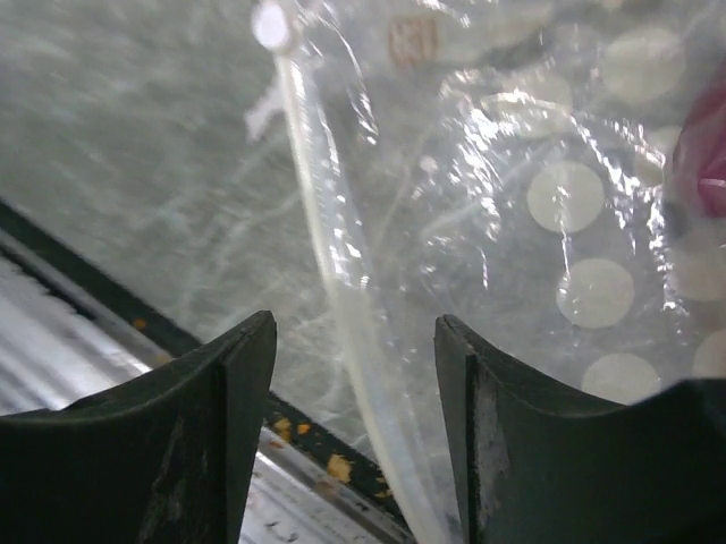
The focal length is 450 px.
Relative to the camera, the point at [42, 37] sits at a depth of 25cm.
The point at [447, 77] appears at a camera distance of 19cm.
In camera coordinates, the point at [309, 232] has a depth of 21cm.
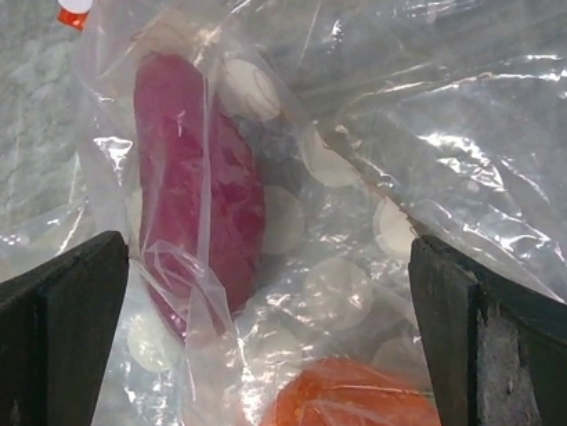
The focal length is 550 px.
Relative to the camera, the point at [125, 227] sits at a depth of 26cm.
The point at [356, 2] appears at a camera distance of 21cm.
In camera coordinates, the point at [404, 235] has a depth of 21cm.
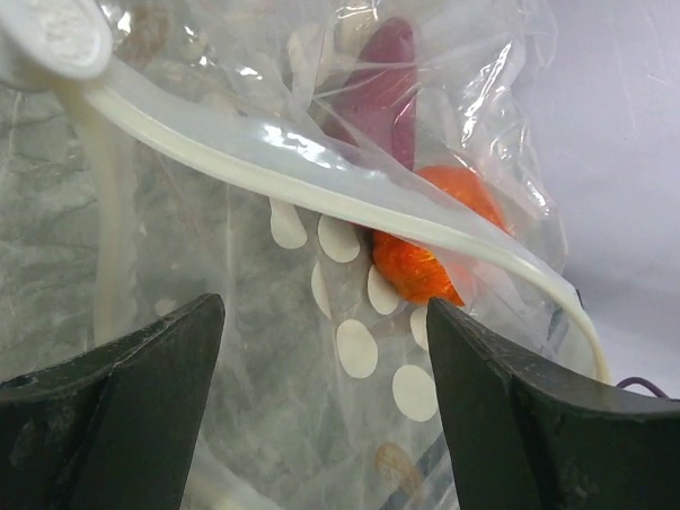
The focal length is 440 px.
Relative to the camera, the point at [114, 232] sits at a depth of 15cm.
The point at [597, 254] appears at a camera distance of 57cm.
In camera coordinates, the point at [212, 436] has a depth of 16cm.
